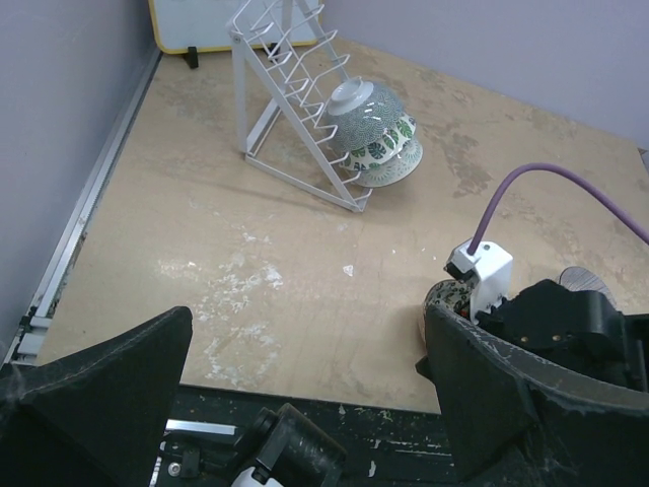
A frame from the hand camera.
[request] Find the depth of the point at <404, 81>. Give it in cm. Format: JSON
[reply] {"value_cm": 81.1}
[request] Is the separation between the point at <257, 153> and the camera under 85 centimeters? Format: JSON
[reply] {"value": true}
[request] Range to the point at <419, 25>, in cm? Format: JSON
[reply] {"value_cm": 78.9}
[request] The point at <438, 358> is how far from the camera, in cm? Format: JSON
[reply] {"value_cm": 13.1}
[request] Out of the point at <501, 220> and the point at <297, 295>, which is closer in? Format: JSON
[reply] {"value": "point at <297, 295>"}
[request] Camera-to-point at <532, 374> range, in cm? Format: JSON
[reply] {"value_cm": 8.1}
